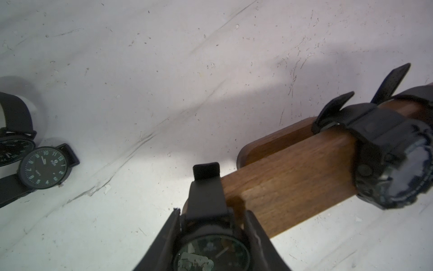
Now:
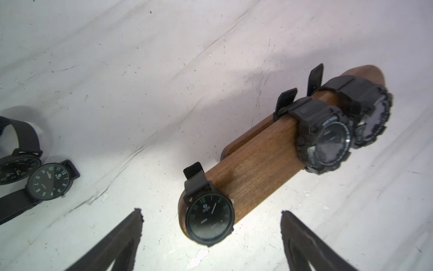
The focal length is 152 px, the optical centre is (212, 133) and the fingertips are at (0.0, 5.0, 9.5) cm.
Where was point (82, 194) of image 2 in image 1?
[82, 184]
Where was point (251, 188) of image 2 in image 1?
[280, 211]
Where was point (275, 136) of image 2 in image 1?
[327, 150]
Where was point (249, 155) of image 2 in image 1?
[290, 168]
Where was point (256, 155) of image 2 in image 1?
[297, 170]
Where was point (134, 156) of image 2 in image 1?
[142, 145]
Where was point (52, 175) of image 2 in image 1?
[47, 161]
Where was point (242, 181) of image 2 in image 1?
[273, 200]
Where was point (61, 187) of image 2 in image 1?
[58, 175]
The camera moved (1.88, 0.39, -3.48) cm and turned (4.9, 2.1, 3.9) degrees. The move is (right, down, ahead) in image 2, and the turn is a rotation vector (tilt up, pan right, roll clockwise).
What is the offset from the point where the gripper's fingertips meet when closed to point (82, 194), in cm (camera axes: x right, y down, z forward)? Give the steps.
Match in image 1: (82, 184)
Lens distortion: small
With the camera's turn undone = (82, 184) rotated by (-4.9, -2.1, -3.9) degrees = (71, 211)
Parallax in y = 211 - 194 = 17 px
Pixels from centre = 211 - 133 = 78 px
Depth = (focal length * move down - pixels from centre * move ahead) / parallax = (152 * 0.39 - 78 * (-3.48)) / 17 = (59.28 - (-271.44)) / 17 = 330.72 / 17 = 19.5 cm
Right of the camera ≈ -16.8 cm
Down from the camera ≈ 7.3 cm
Offset = (right, down, depth) - fingertips = (-16.8, 7.3, 19.5) - (0.0, 5.0, 9.5) = (-16.8, 2.3, 10.0) cm
Between the fingers? no
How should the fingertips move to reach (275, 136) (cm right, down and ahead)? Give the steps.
Match in image 1: (327, 150)
Lens distortion: small
With the camera's turn undone = (327, 150) rotated by (-4.9, -2.1, -3.9) degrees = (321, 155)
Parallax in x = 321 - 275 = 46 px
Pixels from centre = 321 - 212 = 109 px
Depth = (focal length * move right - pixels from centre * move ahead) / parallax = (152 * 1.88 - 109 * (-3.48)) / 46 = (285.76 - (-379.32)) / 46 = 665.08 / 46 = 14.5 cm
Right of the camera = (x - centre x) * depth / focal length = (275 - 212) * 14.5 / 152 = 6.0 cm
Down from the camera = (y - centre y) * depth / focal length = (136 - 133) * 14.5 / 152 = 0.3 cm
Offset = (right, down, depth) - fingertips = (6.0, 0.3, 14.5) - (0.0, 5.0, 9.5) = (6.0, -4.7, 5.0) cm
Between the fingers? no
